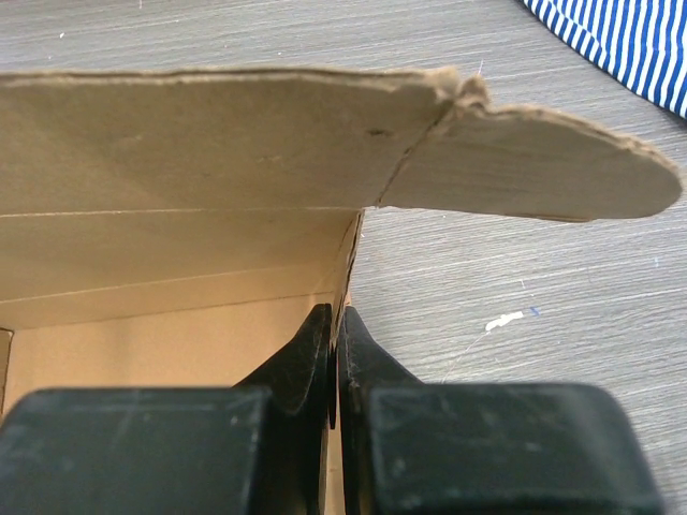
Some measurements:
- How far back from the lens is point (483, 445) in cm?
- 3.1cm
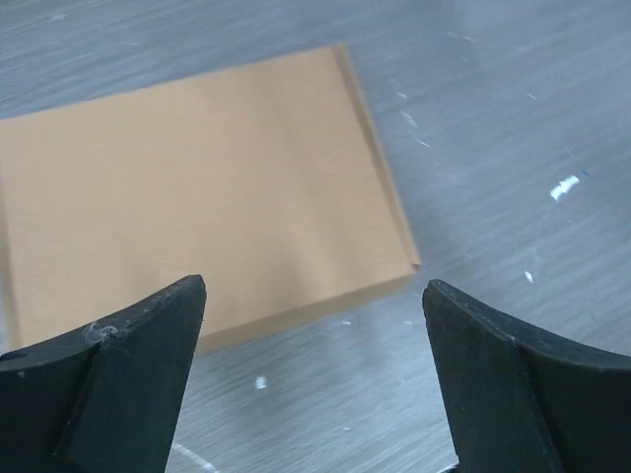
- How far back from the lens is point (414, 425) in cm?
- 28.8cm
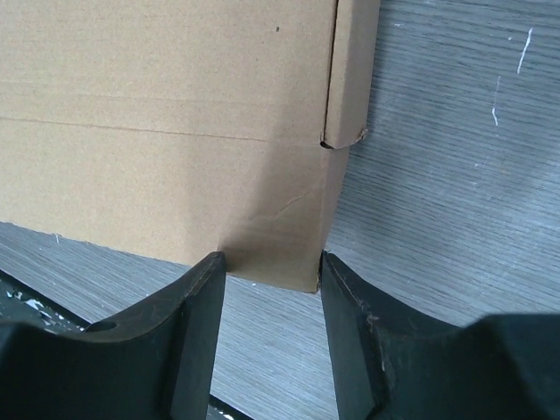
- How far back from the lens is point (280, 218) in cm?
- 13.7cm
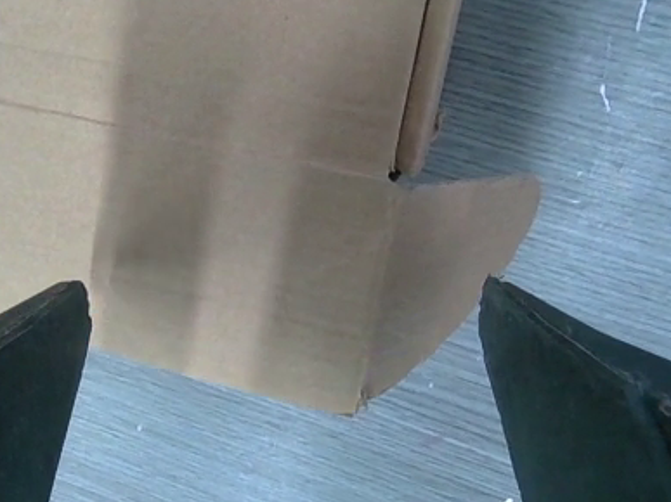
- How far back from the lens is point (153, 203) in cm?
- 14.2cm
